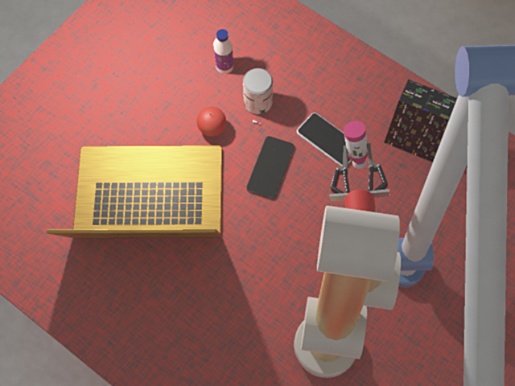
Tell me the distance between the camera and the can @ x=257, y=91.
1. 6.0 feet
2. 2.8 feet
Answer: 1
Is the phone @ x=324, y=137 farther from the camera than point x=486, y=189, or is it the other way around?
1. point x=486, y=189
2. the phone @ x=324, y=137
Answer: 2
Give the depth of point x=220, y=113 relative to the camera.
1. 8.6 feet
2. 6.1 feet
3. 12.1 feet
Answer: 2
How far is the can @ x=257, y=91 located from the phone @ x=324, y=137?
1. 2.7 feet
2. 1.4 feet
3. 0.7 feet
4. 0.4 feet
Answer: 3
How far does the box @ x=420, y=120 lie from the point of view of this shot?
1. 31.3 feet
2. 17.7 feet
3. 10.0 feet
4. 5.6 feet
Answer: 4
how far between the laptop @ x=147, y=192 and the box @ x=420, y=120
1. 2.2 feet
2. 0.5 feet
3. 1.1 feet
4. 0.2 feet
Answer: 1
